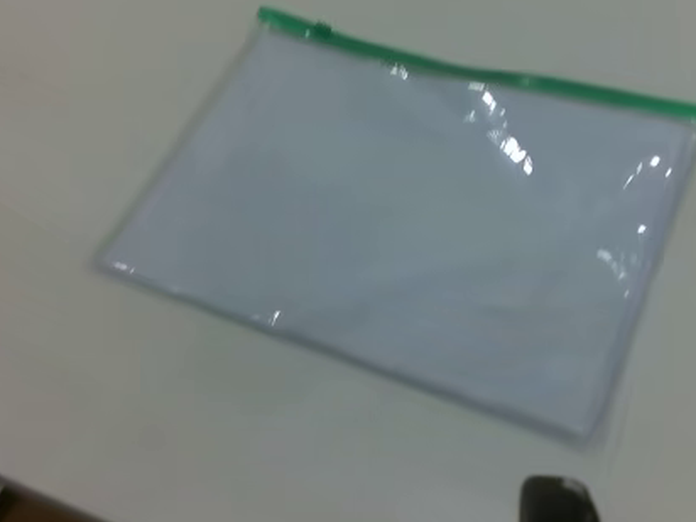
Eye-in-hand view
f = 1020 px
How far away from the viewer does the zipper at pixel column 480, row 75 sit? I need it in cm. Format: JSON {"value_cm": 69.0}
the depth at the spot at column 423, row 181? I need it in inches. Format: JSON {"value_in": 25.3}
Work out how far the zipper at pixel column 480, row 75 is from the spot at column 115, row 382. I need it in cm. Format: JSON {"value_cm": 31.2}
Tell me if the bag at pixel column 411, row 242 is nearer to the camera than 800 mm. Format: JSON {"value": true}
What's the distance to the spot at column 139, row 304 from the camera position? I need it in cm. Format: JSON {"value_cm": 60.6}
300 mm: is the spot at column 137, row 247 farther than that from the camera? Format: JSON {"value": true}
